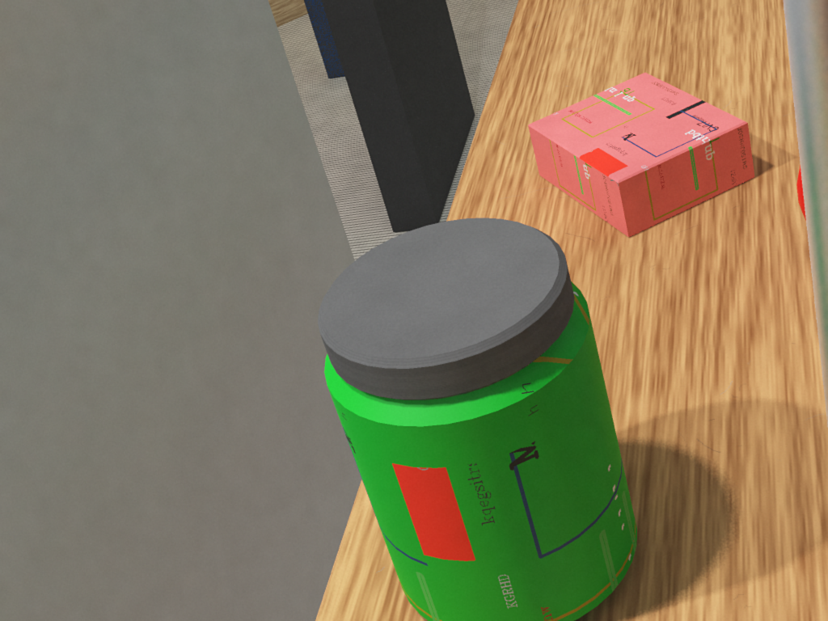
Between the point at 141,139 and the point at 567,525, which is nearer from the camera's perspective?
the point at 567,525

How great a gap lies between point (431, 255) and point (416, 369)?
5.5 centimetres

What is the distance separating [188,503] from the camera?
0.981 meters

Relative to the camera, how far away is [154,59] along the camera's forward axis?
3.269 ft

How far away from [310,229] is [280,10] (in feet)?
8.516

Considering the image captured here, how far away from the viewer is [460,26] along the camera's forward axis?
338.3cm

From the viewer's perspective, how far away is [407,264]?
0.394 meters

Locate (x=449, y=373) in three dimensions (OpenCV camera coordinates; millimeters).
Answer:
(10, 17, 352)

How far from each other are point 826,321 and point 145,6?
738 mm

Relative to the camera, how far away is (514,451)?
0.365 metres

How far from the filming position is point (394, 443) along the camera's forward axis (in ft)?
1.208

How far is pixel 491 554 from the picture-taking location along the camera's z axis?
38.5 cm

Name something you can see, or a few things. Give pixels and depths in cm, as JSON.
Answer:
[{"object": "box", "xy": [642, 152], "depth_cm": 59.1}]

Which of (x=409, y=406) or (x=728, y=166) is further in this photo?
(x=728, y=166)

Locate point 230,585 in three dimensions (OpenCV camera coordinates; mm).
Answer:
(-148, 220, 1033)

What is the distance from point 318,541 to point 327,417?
0.124m

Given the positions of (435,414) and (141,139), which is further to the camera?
(141,139)

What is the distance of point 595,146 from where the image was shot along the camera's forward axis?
607 mm
